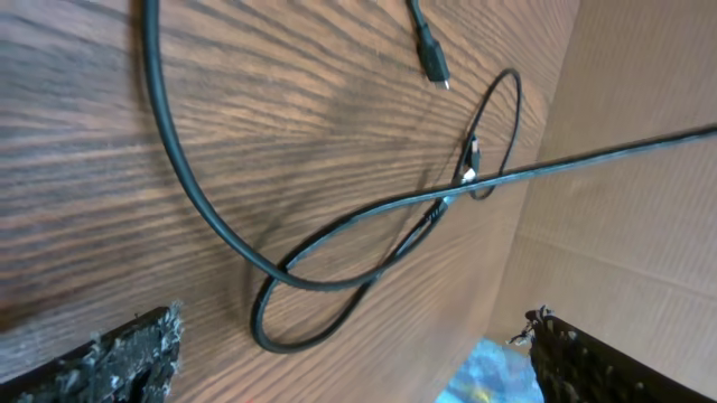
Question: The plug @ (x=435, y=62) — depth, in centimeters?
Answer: 21.3 centimeters.

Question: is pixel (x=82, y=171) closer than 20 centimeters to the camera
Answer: Yes.

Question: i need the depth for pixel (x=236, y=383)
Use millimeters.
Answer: 160 millimeters.

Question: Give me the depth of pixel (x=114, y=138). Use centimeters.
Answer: 9.5 centimeters.

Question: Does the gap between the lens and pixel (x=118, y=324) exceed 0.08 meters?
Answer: Yes.

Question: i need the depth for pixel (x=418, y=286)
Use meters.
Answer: 0.314 meters.

